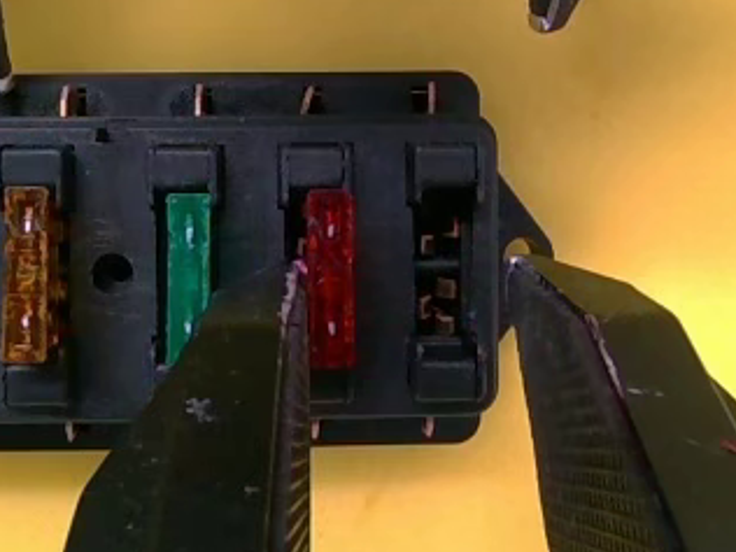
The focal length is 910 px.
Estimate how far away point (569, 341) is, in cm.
8.0
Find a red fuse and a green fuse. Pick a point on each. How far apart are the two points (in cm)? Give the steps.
Red fuse: pixel (331, 206), depth ≈ 11.2 cm
Green fuse: pixel (185, 210), depth ≈ 11.2 cm
Offset across the image ≈ 1.8 cm
Depth offset = 11.2 − 11.2 = 0.0 cm
Total distance = √(offset across the image² + depth offset²) = √(1.8² + 0.0²) = 1.8 cm
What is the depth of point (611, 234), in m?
0.143
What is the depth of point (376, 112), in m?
0.128
